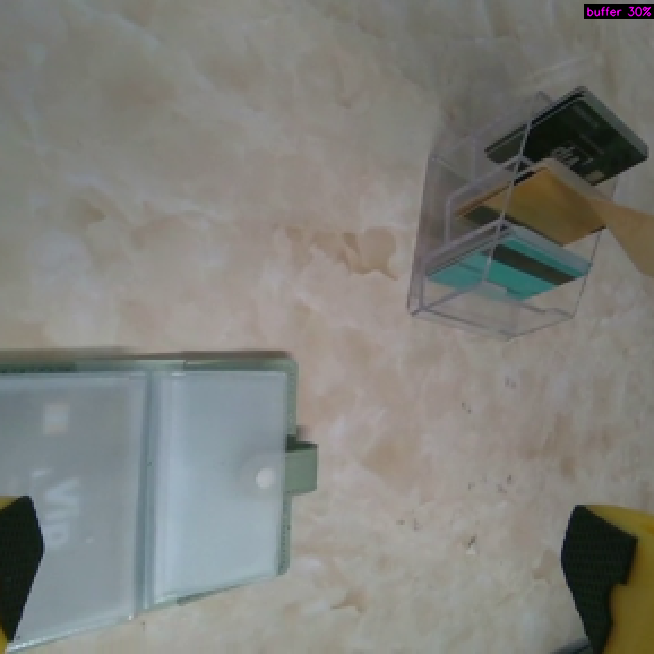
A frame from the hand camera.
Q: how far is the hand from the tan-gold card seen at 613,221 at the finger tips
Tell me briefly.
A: The gap is 26.7 cm.
